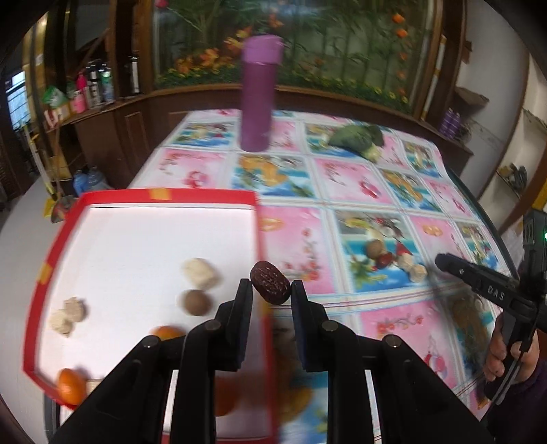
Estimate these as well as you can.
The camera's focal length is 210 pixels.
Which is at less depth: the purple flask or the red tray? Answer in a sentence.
In the comparison between the purple flask and the red tray, the closer to the camera is the red tray.
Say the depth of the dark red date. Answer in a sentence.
Relative to the camera, the dark red date sits at a depth of 12 centimetres.
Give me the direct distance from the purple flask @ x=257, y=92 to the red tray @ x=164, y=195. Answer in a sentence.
The 3D distance between the purple flask and the red tray comes to 22 centimetres.
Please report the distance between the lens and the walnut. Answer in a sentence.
Along the camera's viewing axis, the walnut is 16 centimetres out.
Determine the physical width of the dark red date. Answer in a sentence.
The true width of the dark red date is 2 centimetres.
